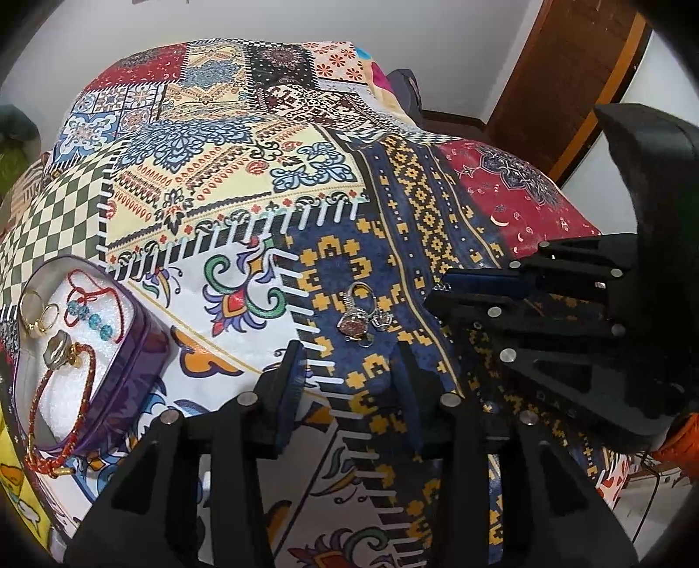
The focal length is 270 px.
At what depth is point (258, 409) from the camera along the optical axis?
0.07m

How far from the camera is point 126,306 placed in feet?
0.26

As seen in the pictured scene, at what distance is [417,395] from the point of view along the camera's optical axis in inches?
3.30

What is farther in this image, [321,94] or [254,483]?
[321,94]

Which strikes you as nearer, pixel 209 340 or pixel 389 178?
pixel 209 340

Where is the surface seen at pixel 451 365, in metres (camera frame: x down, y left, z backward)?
(0.047, -0.057, -0.138)

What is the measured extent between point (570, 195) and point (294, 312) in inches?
49.16

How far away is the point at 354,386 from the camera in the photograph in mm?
118

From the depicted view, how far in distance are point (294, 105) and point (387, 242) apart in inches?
15.42

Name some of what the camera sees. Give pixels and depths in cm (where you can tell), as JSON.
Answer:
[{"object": "brown wooden door", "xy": [564, 74]}, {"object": "purple jewelry box", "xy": [109, 385]}, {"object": "patchwork bedspread", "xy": [245, 175], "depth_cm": 14.4}]

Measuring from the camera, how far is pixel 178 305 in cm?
12.0

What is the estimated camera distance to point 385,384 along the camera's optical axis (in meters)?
0.12

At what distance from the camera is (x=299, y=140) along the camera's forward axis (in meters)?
0.18

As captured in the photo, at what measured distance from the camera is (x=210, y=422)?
6.9 centimetres

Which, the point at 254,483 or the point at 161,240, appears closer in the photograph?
the point at 254,483

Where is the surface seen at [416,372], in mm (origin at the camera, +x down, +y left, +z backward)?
(35, -26, -98)

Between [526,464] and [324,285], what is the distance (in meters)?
0.12

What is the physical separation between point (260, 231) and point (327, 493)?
13.1 cm
